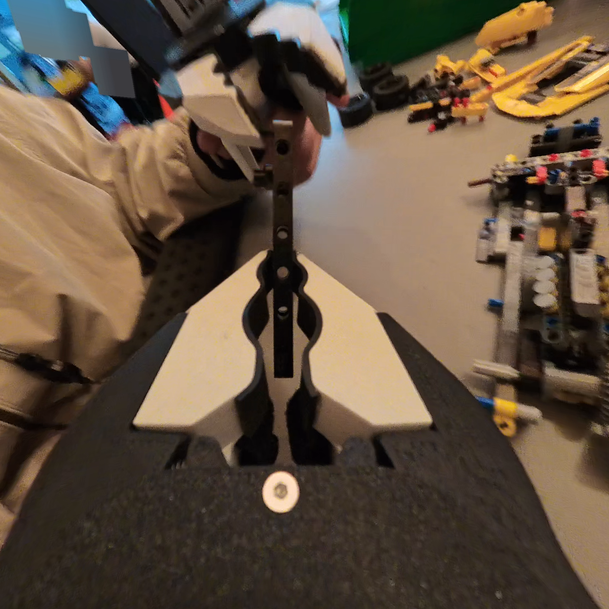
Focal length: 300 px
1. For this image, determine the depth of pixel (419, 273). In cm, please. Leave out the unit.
23
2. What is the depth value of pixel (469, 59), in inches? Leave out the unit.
15
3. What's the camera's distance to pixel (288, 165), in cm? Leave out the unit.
11
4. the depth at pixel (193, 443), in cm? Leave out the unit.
6
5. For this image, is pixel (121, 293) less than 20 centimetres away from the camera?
No
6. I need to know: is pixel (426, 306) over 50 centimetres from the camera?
No
